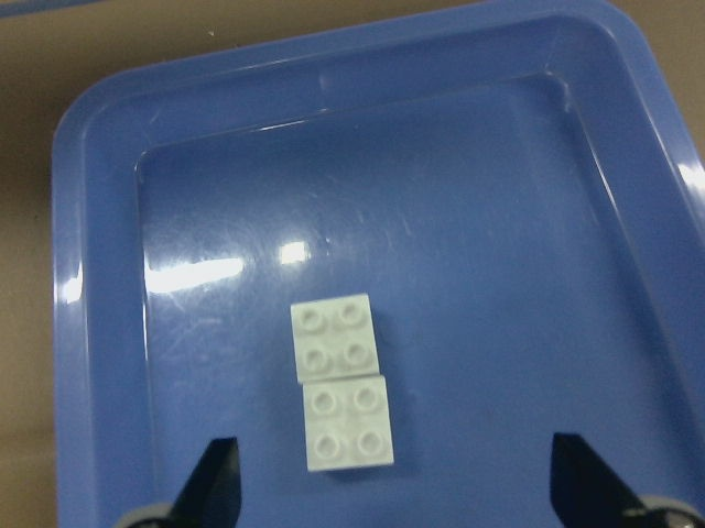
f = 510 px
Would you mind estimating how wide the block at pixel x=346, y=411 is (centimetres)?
3.1

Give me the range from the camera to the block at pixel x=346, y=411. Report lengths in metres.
0.194

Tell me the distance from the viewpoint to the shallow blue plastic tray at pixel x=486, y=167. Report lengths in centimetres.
24.3

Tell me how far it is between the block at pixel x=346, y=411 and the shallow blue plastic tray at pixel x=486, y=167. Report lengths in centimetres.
13.1

